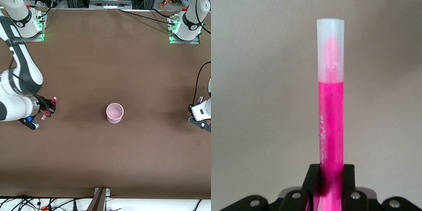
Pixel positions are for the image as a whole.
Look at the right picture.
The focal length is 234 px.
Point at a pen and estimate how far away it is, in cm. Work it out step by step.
Location: (331, 123)
Edges: (319, 122), (344, 122)
Apparent size = 344 - 319 = 25 px
Actual size: about 1.4 cm
Distance = focal length * actual size / apparent size = 234 * 1.4 / 25 = 13.1 cm
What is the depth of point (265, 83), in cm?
27.9
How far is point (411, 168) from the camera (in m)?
0.38
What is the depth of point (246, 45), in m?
0.25
